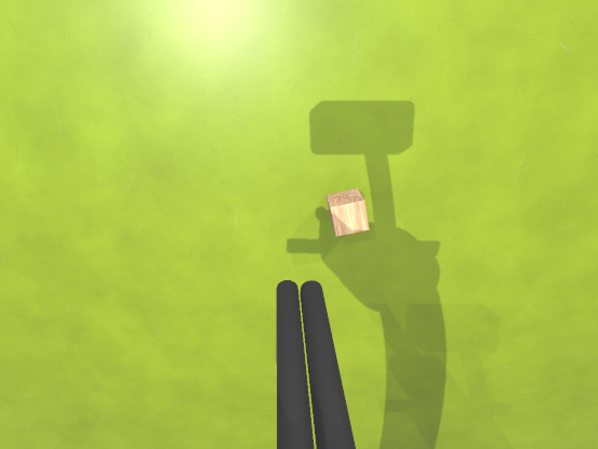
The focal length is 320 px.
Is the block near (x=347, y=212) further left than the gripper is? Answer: no
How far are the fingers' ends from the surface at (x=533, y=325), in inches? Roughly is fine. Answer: It's 13in.
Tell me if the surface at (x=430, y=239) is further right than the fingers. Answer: yes
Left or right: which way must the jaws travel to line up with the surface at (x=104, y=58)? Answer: That's left.
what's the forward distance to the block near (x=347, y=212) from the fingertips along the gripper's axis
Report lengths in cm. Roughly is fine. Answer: 12cm more.
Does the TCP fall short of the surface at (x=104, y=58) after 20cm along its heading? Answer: no
